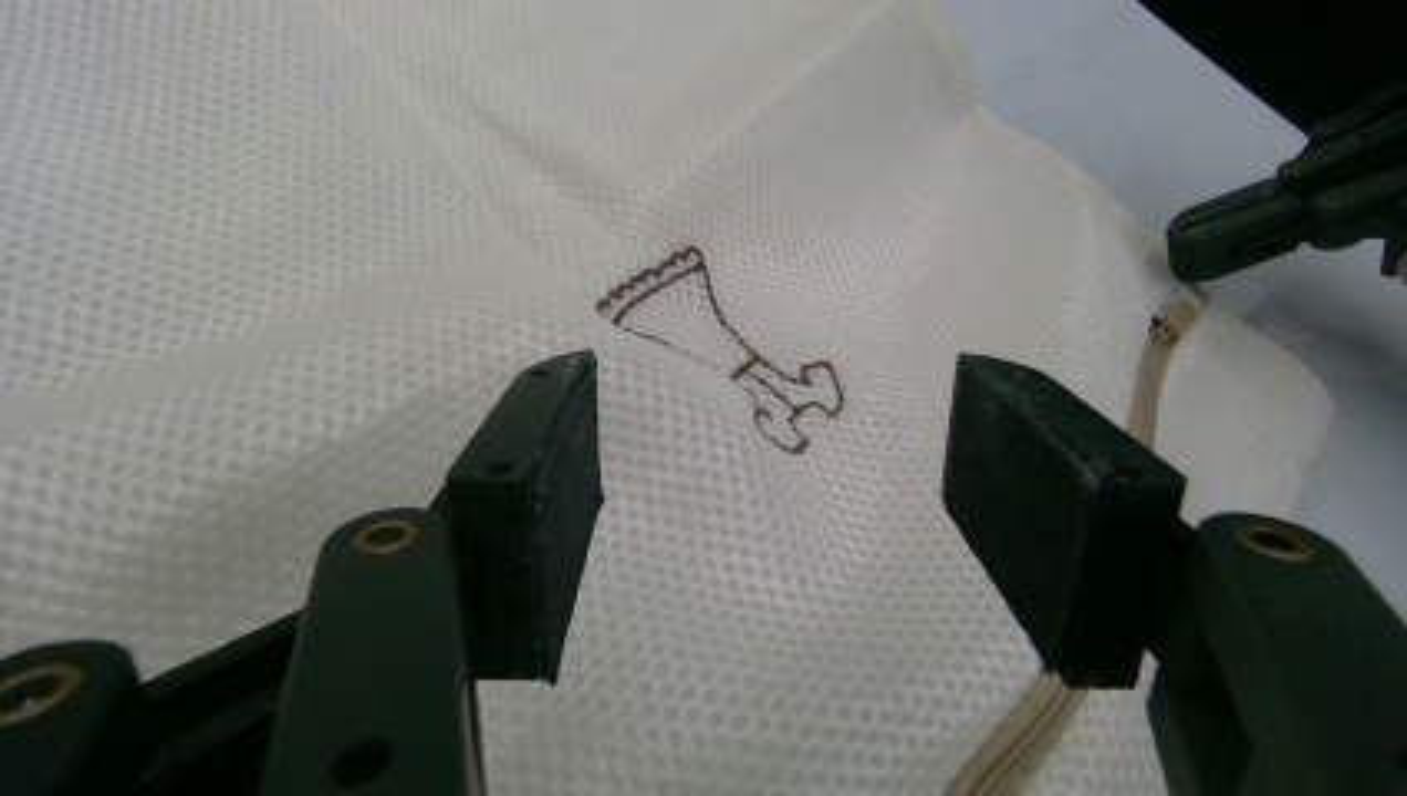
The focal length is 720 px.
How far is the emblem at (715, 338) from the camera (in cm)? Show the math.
True span ≈ 6.8 cm
Edges: (638, 272), (807, 416)
Apparent span = √((807 − 638)² + (416 − 272)²) = 222 px
Distance from the camera = focal length × true span ÷ apparent span = 720 × 6.8 ÷ 222 = 22.1 cm
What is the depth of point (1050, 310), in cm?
26.1
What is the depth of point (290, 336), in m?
0.17
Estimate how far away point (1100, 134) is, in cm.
34.6
